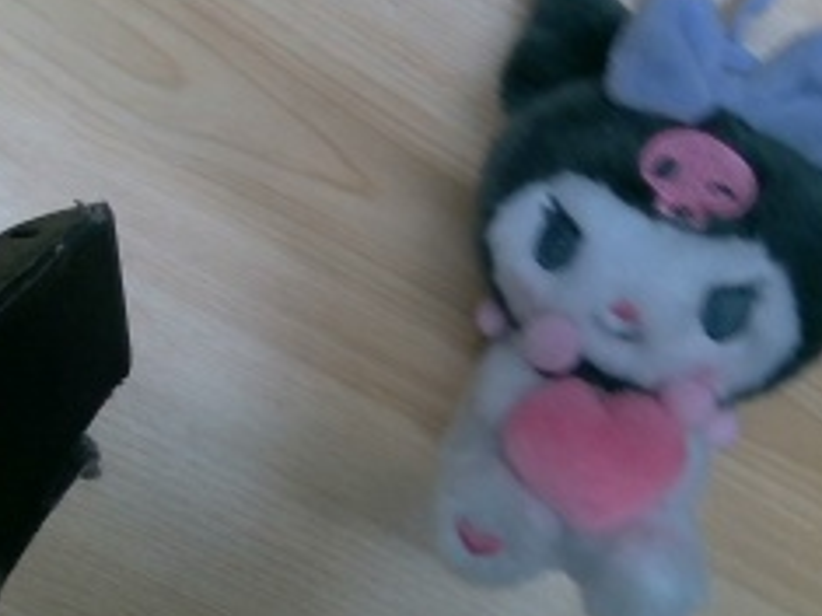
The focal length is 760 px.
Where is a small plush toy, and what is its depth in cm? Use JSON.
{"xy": [694, 159], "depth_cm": 13.4}
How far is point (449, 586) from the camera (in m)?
0.179
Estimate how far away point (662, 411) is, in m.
0.132
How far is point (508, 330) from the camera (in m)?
0.146
